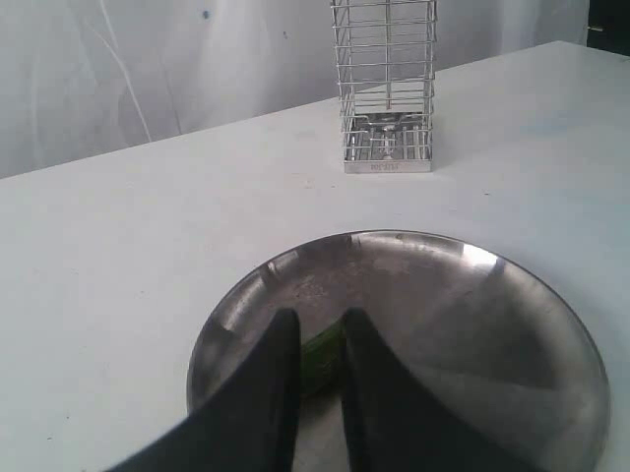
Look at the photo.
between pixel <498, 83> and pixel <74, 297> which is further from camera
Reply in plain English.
My answer is pixel <498, 83>.
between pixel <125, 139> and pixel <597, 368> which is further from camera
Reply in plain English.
My answer is pixel <125, 139>.
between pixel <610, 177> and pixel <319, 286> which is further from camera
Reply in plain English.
My answer is pixel <610, 177>.
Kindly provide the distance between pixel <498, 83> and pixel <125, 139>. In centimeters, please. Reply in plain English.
Estimated: 58.4cm.
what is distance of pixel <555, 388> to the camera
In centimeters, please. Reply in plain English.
It's 28.4cm away.
